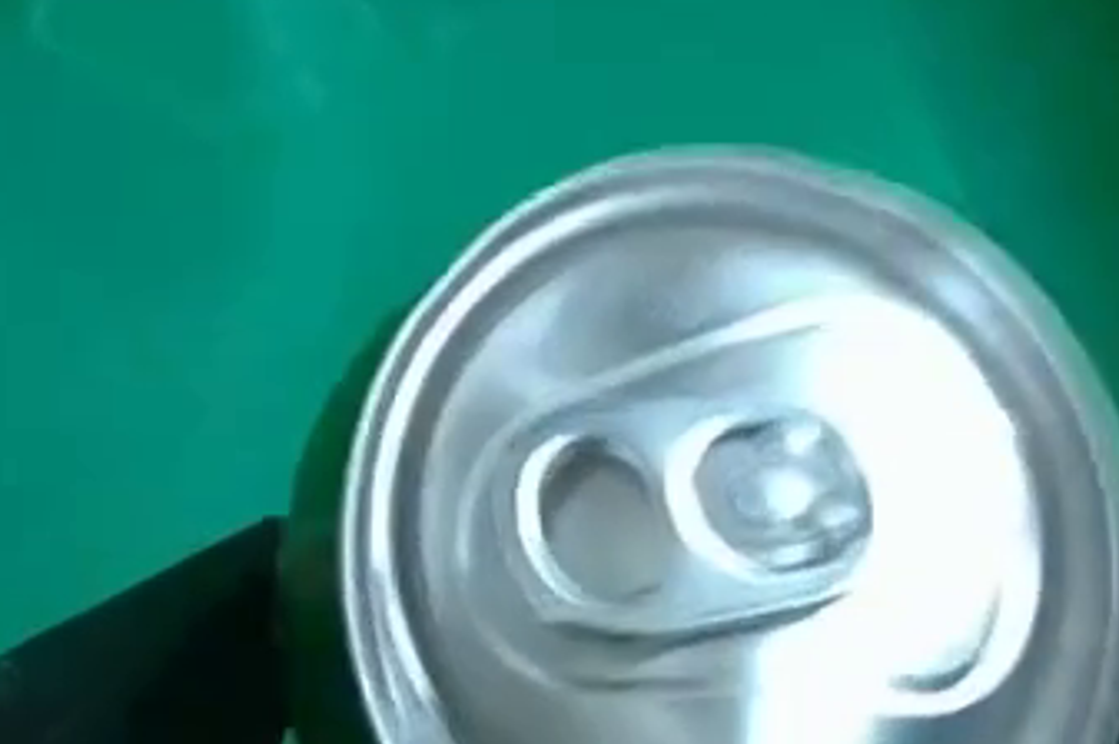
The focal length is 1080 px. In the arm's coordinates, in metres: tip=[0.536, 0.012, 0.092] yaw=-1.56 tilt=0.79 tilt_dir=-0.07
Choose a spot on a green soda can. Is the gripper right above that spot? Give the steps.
Green soda can: at (728, 579)
Where the gripper would land: (702, 567)
Offset right in the picture ≈ -0.005 m (measured in the arm's xy plane; from this camera angle, the point appears right of the landing spot)
Offset up in the picture ≈ -0.011 m
Picture right, in the arm's axes = (cos(yaw), sin(yaw)) = (cos(-1.56), sin(-1.56)) = (0.011, -1.000)
Picture up, in the arm's axes = (-sin(yaw), cos(yaw)) = (1.000, 0.011)
Move = offset right × picture right + offset up × picture up = -0.005 × (0.011, -1.000) + (-0.011) × (1.000, 0.011) = (-0.011, 0.005) m
New position = tip + move = (0.536, 0.012) + (-0.011, 0.005) = (0.525, 0.017) m
Distance to move = √((-0.011)² + 0.005²) = 0.012 m
Lined up (within 0.02 m)? 0.012 < 0.02, so yes
